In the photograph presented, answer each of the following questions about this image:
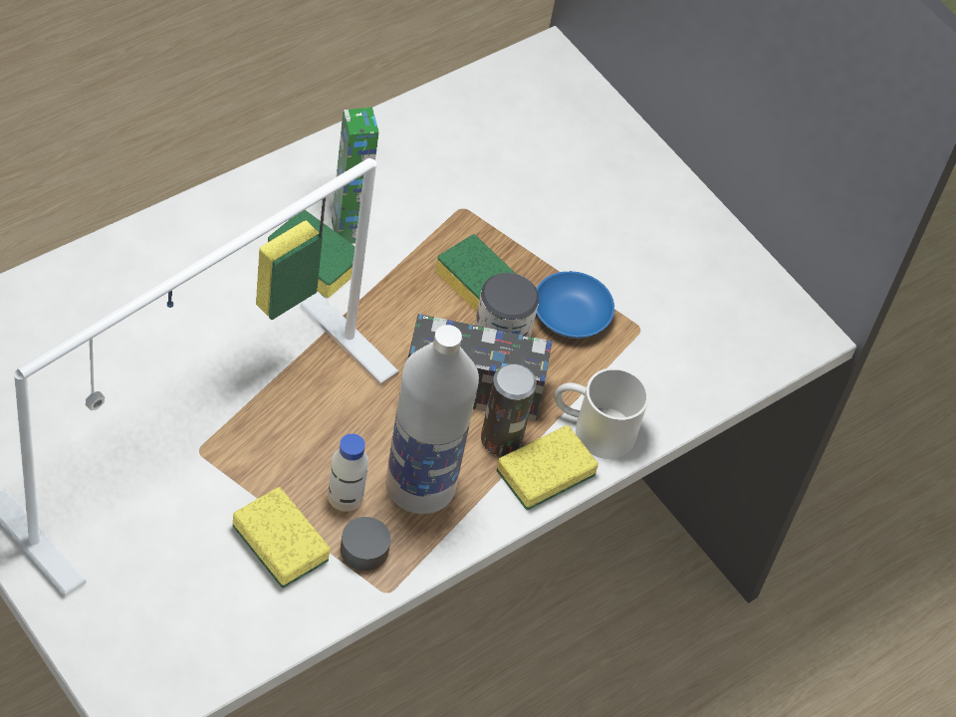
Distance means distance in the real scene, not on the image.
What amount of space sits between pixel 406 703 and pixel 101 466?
816 mm

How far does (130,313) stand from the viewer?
92.54 inches

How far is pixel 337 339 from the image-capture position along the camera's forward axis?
2.79 m

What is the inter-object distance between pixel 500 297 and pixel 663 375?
25.6 cm

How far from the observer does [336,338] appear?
2.79 m

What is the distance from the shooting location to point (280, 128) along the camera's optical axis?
3.91m

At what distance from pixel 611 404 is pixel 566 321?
147mm

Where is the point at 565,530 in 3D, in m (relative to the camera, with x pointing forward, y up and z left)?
(3.485, -0.276, -0.140)

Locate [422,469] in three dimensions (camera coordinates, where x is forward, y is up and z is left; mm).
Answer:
(2581, -132, 66)

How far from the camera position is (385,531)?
2609mm

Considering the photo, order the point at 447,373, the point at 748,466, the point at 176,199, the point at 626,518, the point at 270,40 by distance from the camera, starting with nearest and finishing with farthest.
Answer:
1. the point at 447,373
2. the point at 176,199
3. the point at 748,466
4. the point at 626,518
5. the point at 270,40

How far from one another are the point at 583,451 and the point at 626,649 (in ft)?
2.45

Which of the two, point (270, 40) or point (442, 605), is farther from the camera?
point (270, 40)

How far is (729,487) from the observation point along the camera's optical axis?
333.8 centimetres

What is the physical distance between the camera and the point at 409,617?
335.7cm

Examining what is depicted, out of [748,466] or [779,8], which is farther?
[748,466]

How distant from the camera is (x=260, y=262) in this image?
2.55 meters
